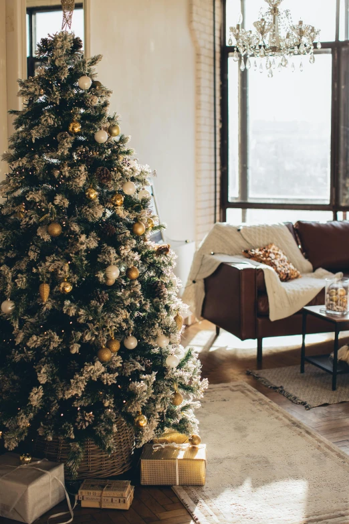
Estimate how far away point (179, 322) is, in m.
2.748
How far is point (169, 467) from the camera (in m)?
2.645
